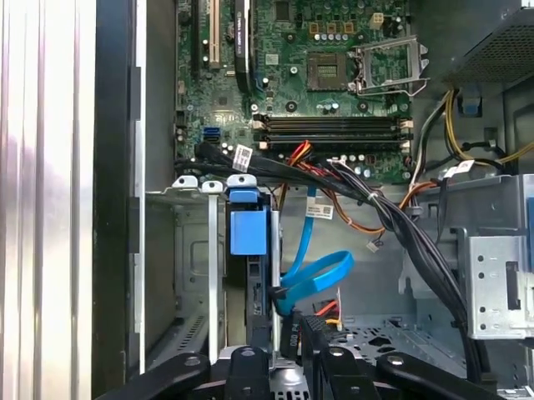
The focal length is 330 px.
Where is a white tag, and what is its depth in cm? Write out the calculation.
Pixel: (323, 212)
Edges: (306, 206), (333, 209)
Span in the image = sqrt((333 - 306)**2 + (209 - 206)**2) = 27 px
Physical span ~ 2.5 cm
Depth = focal length * physical span / span in the image = 330 * 2.5 / 27 = 30.6 cm
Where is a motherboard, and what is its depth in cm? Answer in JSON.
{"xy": [279, 74], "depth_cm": 34.8}
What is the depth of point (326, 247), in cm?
35.4
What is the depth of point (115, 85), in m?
0.18
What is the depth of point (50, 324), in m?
0.35
